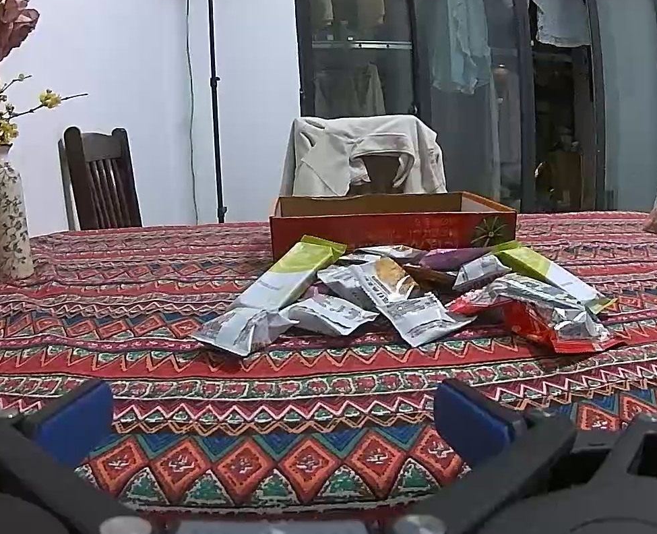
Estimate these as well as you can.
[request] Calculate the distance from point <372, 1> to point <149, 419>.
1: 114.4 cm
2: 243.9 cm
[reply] 2
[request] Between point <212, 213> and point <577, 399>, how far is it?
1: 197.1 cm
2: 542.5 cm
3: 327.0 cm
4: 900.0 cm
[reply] 1
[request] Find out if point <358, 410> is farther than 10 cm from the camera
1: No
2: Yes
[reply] 2
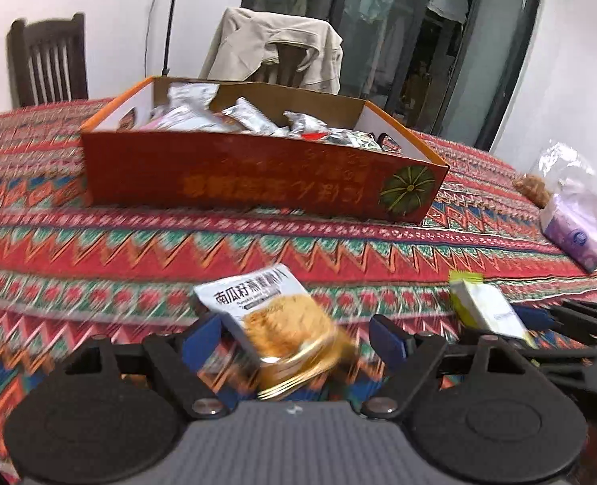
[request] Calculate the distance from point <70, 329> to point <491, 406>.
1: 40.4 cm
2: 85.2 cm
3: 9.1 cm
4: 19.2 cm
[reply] 4
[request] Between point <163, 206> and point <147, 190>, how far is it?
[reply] 2.0 cm
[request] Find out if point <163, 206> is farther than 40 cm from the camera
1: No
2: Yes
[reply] 1
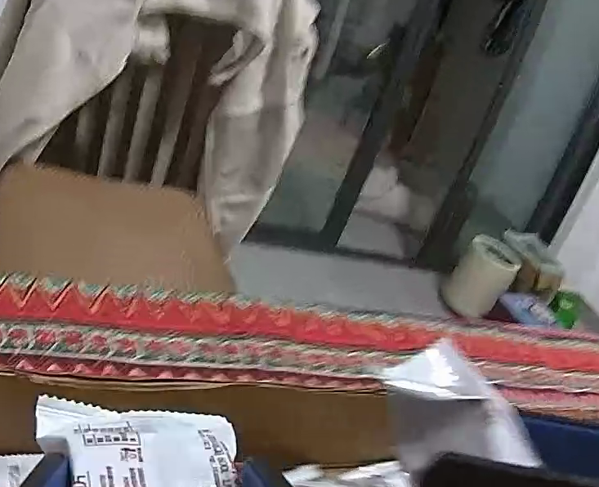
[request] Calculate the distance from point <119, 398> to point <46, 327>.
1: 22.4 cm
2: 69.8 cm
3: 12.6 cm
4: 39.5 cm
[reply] 3
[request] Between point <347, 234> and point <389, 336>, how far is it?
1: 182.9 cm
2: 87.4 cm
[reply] 1
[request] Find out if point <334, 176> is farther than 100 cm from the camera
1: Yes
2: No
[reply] 1
